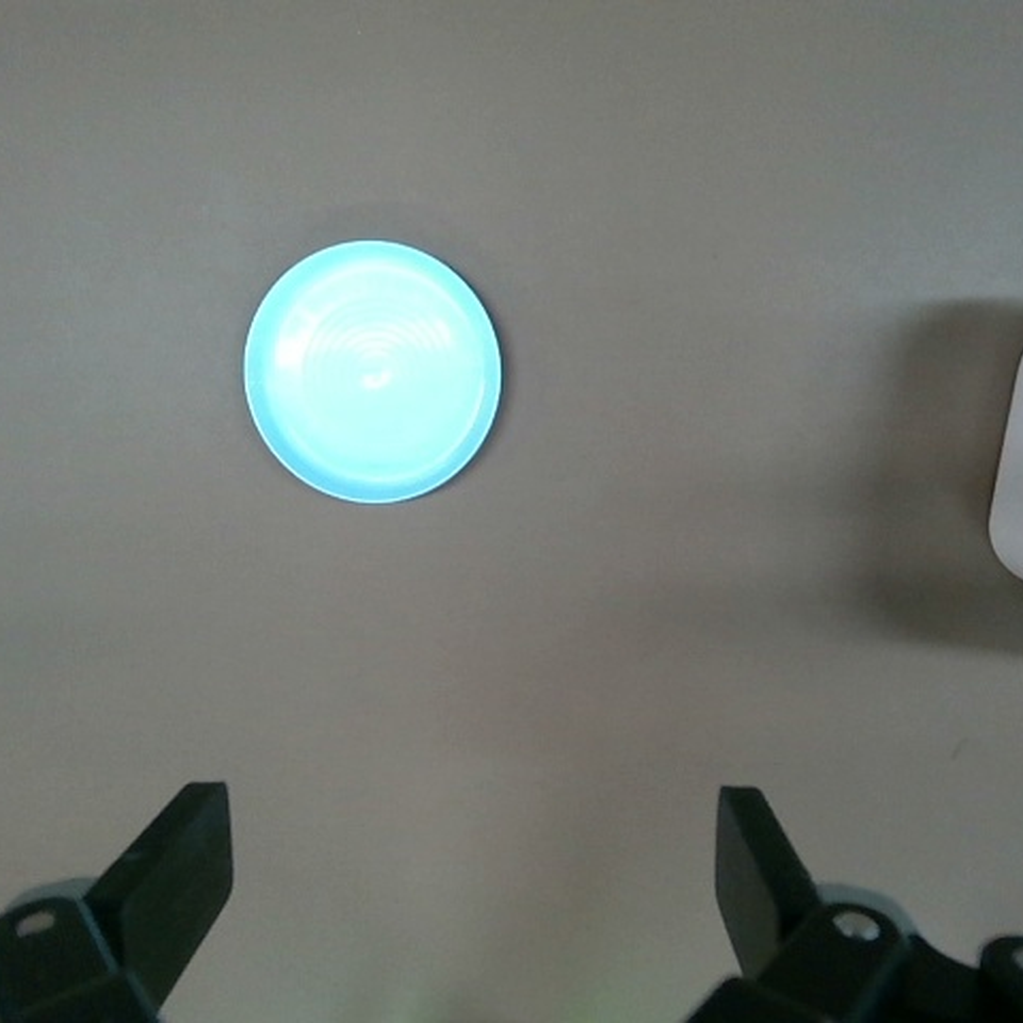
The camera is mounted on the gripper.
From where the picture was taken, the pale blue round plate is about 0.60 metres away.
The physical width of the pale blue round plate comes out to 0.18 metres.
